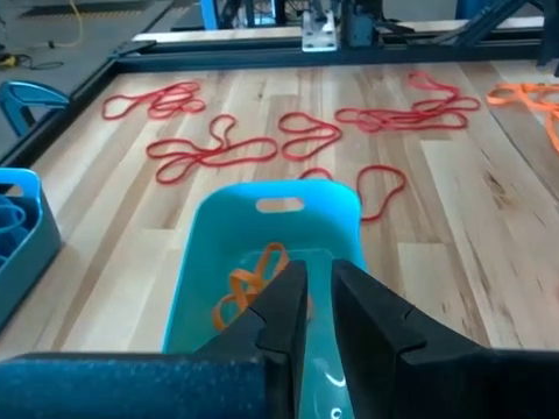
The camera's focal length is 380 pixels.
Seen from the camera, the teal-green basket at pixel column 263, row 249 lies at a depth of 27 centimeters.
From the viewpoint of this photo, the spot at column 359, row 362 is 8 centimeters away.
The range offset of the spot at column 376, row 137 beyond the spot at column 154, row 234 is 8 centimeters.
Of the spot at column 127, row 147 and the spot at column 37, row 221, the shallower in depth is the spot at column 37, row 221.
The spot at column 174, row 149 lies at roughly 41 centimeters from the camera.
